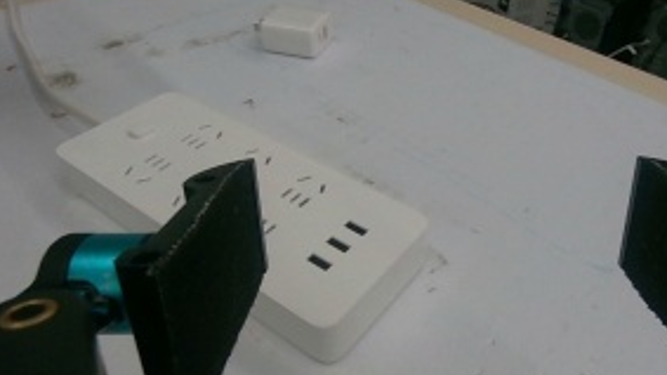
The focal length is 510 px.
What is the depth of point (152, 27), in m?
0.49
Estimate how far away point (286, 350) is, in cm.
24.2
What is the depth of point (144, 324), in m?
0.07
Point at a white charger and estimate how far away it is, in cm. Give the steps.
Position in the image: (293, 29)
Edges: (260, 26), (328, 36)
Apparent span = sqrt((328 - 260)^2 + (36 - 26)^2) = 69 px
Real span ≈ 5.8 cm
Distance = focal length * real span / apparent span = 510 * 5.8 / 69 = 42.9 cm
